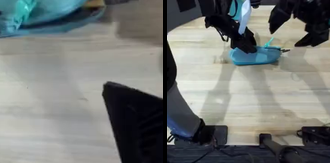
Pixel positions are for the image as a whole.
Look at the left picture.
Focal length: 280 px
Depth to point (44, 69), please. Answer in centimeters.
40.6 centimeters

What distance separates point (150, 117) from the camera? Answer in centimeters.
15.0 centimeters

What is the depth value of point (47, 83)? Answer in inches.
16.4 inches

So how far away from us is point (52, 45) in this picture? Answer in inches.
15.1 inches

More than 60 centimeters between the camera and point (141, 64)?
no

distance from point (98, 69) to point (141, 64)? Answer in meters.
0.056 meters

